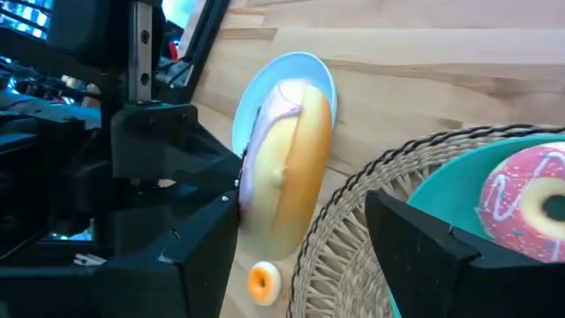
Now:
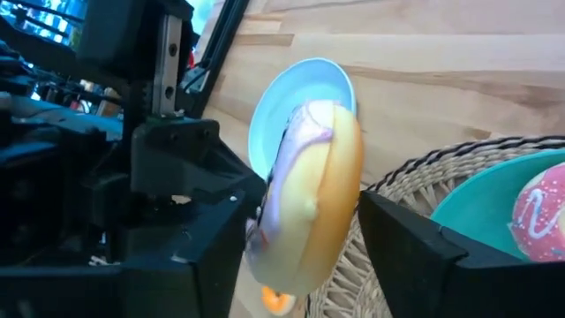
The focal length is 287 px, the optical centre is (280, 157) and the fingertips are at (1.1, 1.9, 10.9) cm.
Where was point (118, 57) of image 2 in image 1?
[90, 44]
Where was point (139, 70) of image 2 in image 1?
[114, 59]
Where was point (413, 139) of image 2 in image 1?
[391, 130]
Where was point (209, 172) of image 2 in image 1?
[189, 155]
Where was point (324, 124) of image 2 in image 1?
[293, 101]
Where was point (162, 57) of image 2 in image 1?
[135, 44]
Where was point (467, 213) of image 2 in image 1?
[440, 199]
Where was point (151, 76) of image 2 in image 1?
[125, 63]
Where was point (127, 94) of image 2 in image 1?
[102, 82]
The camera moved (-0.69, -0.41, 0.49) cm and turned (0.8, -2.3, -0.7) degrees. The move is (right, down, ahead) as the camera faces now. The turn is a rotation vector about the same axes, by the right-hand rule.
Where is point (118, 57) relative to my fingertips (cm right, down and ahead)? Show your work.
In image 1: (90, 44)
Lens distortion: small
With the camera's turn undone = (90, 44) rotated by (-0.8, 2.3, 0.7) degrees = (108, 49)
Shift in x = 108 - 118 = -10 px
Pixels from centre = 108 - 280 = -172 px
Depth = (focal length · move right - pixels from centre · move ahead) / shift = (287 · (-0.69) - (-172) · 0.49) / (-10) = (-198.03 - (-84.28)) / (-10) = -113.75 / (-10) = 11.4 cm
Right of the camera = (x - centre x) · depth / focal length = (118 - 280) · 11.4 / 287 = -6.4 cm
Down from the camera = (y - centre y) · depth / focal length = (57 - 157) · 11.4 / 287 = -4.0 cm
Offset = (right, down, depth) - fingertips = (-6.4, -4.0, 11.4) - (1.1, 1.9, 10.9) = (-7.5, -5.9, 0.5) cm
Would the fingertips close on that exact spot? no
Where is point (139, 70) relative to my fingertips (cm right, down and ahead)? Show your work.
In image 1: (114, 59)
Lens distortion: small
With the camera's turn undone = (114, 59) rotated by (-0.8, 2.3, 0.7) degrees = (131, 64)
Shift in x = 131 - 139 = -8 px, too small to triangulate
Depth by eye ≈ 12.9 cm
Right of the camera = (x - centre x) · depth / focal length = (139 - 280) · 12.9 / 287 = -6.3 cm
Down from the camera = (y - centre y) · depth / focal length = (70 - 157) · 12.9 / 287 = -3.9 cm
Offset = (right, down, depth) - fingertips = (-6.3, -3.9, 12.9) - (1.1, 1.9, 10.9) = (-7.4, -5.8, 2.0) cm
Would the fingertips close on that exact spot? no
